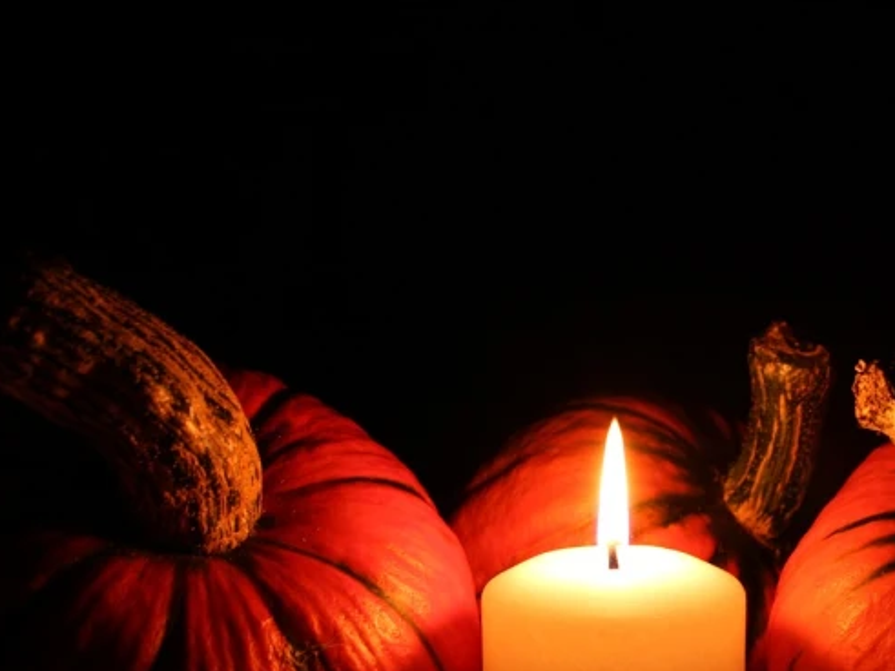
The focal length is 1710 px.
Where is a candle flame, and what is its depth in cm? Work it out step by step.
Pixel: (613, 493)
Endpoints: (611, 549), (615, 418)
Apparent size = sqrt((615 - 611)**2 + (549 - 418)**2) = 131 px
Real size ~ 3.5 cm
Depth = focal length * real size / apparent size = 1710 * 3.5 / 131 = 45.7 cm
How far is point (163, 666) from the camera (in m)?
0.422
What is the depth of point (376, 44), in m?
0.577
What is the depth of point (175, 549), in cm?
44.8
